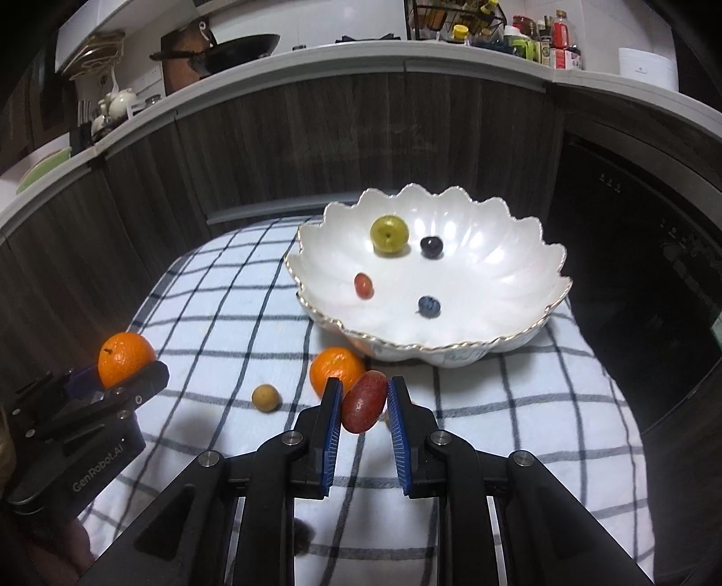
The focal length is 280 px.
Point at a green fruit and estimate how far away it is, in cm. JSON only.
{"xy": [389, 235], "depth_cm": 32.5}
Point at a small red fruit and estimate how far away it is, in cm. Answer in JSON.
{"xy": [363, 285], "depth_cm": 28.9}
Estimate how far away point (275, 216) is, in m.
0.706
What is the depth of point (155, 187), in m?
0.608
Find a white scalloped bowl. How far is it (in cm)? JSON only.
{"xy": [496, 270], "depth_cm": 30.6}
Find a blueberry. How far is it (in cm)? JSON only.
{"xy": [429, 305], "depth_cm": 25.9}
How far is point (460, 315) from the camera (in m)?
0.267
